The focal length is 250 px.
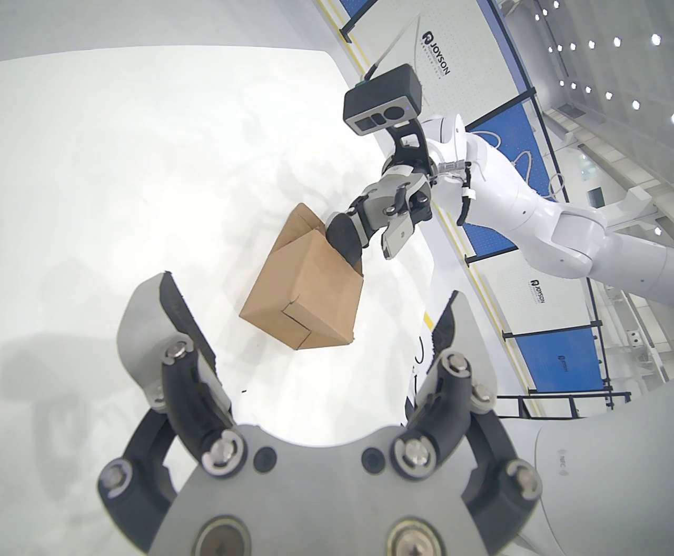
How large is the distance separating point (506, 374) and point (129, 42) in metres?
4.352

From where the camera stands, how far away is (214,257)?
0.240 meters

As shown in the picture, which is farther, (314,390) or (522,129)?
(522,129)

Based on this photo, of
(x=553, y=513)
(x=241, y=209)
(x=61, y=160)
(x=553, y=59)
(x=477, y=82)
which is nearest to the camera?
(x=61, y=160)

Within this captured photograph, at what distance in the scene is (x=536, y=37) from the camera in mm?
3772

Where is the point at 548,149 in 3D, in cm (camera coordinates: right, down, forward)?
(209.3, -122.3, 217.7)

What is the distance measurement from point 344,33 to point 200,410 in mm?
3381

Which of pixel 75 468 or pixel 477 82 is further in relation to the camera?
pixel 477 82

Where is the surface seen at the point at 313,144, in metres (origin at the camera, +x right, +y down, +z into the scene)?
(-0.014, -0.226, 0.410)

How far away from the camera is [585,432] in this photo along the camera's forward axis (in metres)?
0.344

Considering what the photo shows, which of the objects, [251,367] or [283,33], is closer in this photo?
[251,367]

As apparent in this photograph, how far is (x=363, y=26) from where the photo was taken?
228.7 cm

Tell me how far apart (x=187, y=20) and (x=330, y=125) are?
4.095ft

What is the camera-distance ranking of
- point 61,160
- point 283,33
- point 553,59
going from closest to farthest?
point 61,160 < point 283,33 < point 553,59

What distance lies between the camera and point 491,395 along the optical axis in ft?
0.253

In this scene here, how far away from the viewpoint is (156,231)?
0.679 feet

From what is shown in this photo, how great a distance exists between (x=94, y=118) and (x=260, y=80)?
9.68 inches

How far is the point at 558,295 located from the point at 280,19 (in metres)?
3.943

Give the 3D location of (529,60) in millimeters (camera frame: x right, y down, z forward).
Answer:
(3682, -3931, 4017)

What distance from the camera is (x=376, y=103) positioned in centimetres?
21.4

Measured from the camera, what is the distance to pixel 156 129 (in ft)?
0.738

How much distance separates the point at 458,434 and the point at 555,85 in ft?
22.097

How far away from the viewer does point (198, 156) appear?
253 mm
